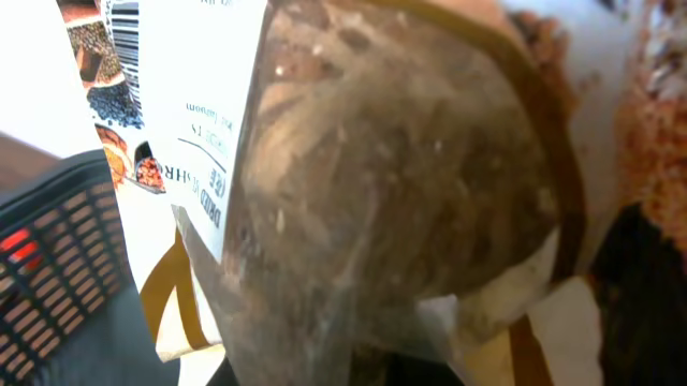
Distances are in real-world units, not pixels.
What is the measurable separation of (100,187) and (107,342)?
0.746 ft

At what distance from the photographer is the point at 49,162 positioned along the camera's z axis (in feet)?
2.54

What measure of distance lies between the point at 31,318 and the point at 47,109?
0.48 m

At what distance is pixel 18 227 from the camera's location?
1.222ft

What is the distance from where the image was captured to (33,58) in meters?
0.64

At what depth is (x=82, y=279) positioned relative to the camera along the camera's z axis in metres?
0.45

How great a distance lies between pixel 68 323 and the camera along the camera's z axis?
1.507ft

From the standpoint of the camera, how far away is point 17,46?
63.3 centimetres

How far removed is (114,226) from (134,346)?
6.99 inches

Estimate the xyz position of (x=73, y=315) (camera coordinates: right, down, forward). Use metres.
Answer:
(-0.357, 0.166, 0.461)

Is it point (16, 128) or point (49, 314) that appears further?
point (16, 128)

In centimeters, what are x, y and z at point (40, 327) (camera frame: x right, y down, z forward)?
(-37.4, 17.0, 43.0)

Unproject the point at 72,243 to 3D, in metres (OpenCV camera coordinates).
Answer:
(-0.331, 0.065, 0.426)

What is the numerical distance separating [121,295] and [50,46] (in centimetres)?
45.5

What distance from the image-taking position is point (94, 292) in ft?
1.56

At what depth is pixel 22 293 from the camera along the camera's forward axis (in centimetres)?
40.0

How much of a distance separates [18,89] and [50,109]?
0.08 metres

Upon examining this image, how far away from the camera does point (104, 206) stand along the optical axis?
17.48 inches

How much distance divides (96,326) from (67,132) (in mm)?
451
